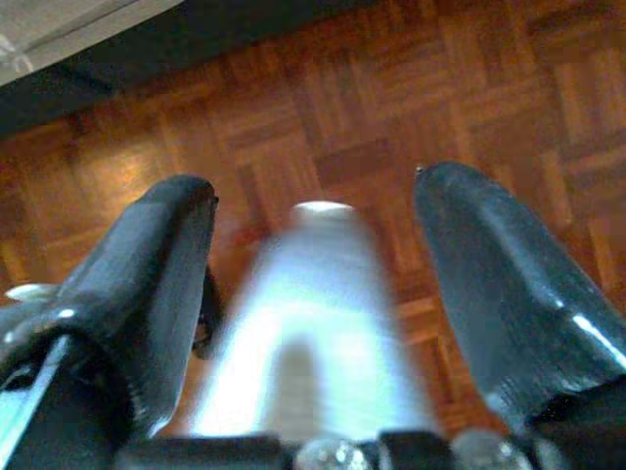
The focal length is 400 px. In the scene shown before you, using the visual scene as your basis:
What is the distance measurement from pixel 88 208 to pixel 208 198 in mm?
726

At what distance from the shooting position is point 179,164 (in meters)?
0.68

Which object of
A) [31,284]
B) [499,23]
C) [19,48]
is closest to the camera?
[19,48]

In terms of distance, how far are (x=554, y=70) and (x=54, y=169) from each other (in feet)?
2.82

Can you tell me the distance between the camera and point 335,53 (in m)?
0.62

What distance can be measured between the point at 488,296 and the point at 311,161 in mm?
612

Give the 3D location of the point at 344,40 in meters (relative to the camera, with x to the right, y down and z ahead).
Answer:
(0.053, -0.310, 0.618)

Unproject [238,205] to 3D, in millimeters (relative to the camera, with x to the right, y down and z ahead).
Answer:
(-128, -53, 682)

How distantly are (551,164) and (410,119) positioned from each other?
246 mm

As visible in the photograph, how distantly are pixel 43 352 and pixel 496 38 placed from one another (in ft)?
2.36

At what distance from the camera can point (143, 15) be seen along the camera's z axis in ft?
1.24

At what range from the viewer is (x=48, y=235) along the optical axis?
73.6 cm

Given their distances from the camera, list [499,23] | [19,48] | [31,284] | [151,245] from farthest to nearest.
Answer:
[31,284]
[499,23]
[19,48]
[151,245]

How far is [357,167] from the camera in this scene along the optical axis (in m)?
0.66

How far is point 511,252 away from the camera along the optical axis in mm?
61

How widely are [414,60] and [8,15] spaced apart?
1.700ft

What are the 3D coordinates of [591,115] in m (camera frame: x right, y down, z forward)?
(0.451, -0.195, 0.624)

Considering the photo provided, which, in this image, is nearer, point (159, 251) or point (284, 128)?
point (159, 251)

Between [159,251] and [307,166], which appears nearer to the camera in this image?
[159,251]

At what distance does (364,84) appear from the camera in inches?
24.88

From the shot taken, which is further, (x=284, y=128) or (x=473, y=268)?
(x=284, y=128)

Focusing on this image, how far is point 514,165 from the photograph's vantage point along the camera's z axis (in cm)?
64.6

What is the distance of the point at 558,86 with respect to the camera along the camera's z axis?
2.024ft
